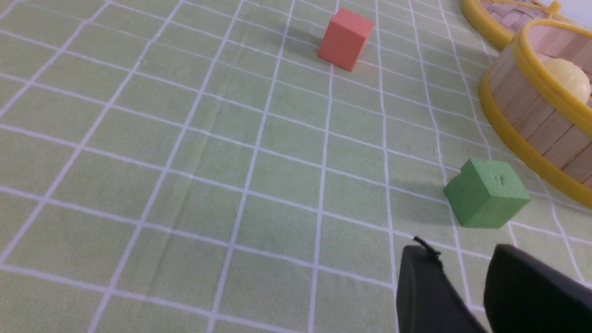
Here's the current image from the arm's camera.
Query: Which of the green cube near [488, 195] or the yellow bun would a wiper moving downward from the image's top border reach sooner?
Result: the yellow bun
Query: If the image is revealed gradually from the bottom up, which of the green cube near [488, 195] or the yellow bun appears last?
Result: the yellow bun
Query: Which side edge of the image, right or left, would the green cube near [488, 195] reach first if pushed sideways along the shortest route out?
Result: right
